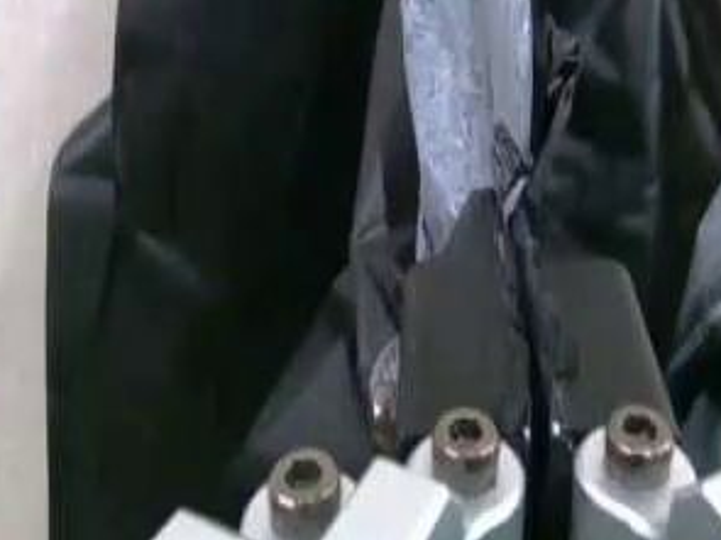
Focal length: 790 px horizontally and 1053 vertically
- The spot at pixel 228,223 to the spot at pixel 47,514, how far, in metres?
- 0.138 meters.
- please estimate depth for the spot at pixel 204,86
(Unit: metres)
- 0.246 meters.
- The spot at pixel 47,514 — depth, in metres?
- 0.330 meters.
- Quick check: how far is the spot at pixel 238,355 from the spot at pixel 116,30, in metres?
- 0.091 meters.
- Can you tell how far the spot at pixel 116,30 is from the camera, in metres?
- 0.265 meters.
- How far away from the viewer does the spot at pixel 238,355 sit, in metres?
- 0.276 meters.
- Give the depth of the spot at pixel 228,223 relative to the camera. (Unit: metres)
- 0.260 meters.
